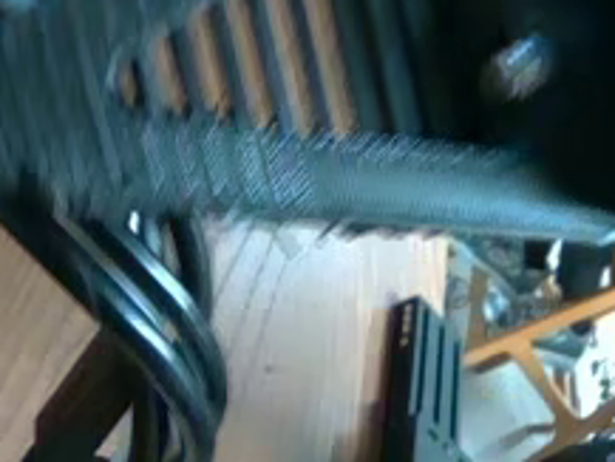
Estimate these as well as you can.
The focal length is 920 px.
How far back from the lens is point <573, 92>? 4 inches
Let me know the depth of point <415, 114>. 4 inches
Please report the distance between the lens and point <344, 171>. 4 inches
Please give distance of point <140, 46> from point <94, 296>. 1 inch
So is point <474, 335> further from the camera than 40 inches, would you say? yes
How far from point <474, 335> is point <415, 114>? 83 inches
